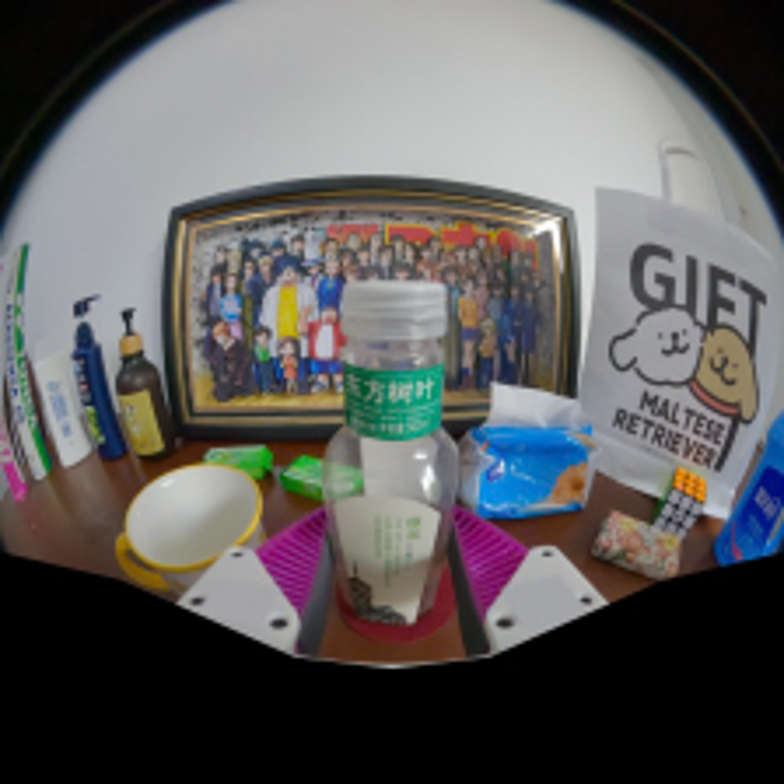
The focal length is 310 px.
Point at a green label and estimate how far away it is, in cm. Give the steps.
Position in the image: (379, 404)
Opposite edges: (348, 402), (439, 402)
Size in the image = 439 − 348 = 91 px
True size ≈ 3.2 cm
Depth = focal length × true size / size in the image = 310 × 3.2 / 91 = 10.9 cm
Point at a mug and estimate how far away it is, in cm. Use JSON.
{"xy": [187, 519], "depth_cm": 17.0}
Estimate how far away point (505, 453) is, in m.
0.25
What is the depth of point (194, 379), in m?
0.36
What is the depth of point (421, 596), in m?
0.13
